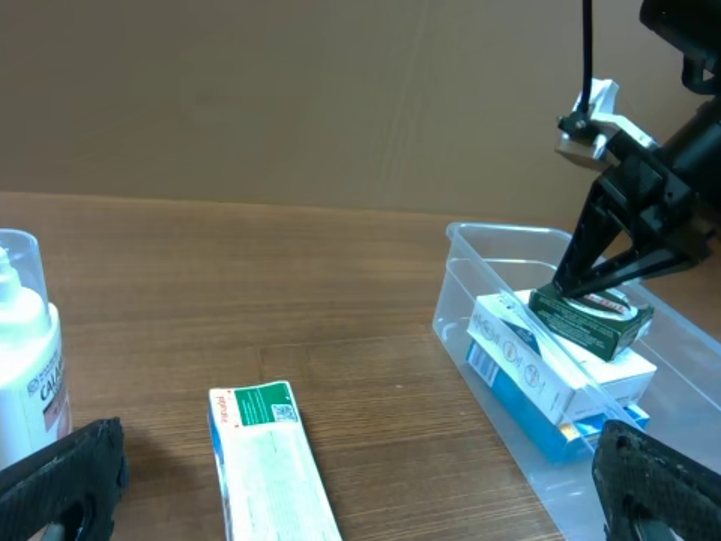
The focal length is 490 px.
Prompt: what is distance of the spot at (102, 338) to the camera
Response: 35.6 centimeters

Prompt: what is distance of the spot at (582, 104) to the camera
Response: 33.2 centimeters

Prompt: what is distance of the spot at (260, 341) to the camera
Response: 38.6 centimeters

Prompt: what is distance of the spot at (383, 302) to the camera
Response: 47.0 centimeters

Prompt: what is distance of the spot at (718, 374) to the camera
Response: 31.8 centimeters

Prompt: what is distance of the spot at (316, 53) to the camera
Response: 53.5 centimeters

